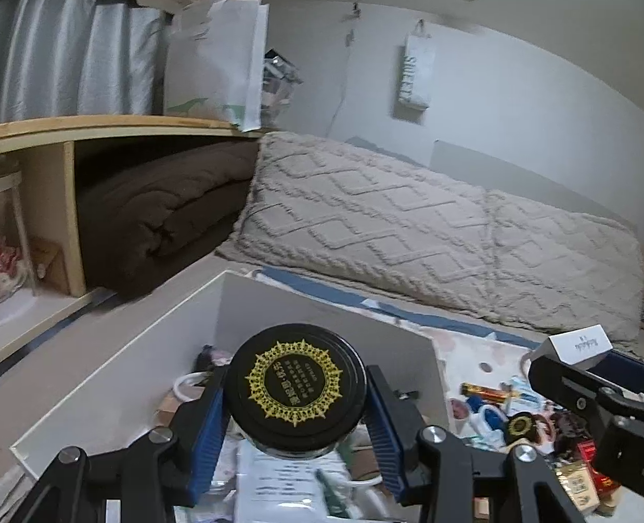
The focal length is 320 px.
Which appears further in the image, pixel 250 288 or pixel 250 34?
pixel 250 34

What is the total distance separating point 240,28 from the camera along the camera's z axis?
25.35 inches

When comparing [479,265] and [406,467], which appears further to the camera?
[479,265]

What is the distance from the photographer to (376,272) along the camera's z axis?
0.722 meters

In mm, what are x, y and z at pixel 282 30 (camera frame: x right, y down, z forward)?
(-142, -1004, 1111)

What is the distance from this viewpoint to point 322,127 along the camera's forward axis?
1236 mm

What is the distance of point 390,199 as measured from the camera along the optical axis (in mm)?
771

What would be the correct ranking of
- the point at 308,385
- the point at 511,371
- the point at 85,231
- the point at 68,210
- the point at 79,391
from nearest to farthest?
the point at 308,385, the point at 79,391, the point at 68,210, the point at 85,231, the point at 511,371

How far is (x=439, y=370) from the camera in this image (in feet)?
0.968

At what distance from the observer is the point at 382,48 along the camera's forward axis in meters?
1.064

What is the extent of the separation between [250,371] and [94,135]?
46.7cm

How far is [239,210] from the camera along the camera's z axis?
76.3 centimetres

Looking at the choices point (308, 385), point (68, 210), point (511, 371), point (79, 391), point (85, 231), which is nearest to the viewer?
point (308, 385)

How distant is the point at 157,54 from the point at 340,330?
3.084ft

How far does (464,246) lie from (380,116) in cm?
68.5

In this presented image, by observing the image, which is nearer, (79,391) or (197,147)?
(79,391)

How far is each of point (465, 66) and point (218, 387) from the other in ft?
4.542

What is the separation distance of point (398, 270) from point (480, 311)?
23.5 cm

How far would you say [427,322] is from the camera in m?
0.576

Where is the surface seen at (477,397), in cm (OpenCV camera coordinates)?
(23.7, 19.4, 40.7)

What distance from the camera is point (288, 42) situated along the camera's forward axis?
112.9cm

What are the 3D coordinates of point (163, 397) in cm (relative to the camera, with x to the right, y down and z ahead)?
(-16.1, 13.7, 27.6)

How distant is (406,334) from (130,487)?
0.339m
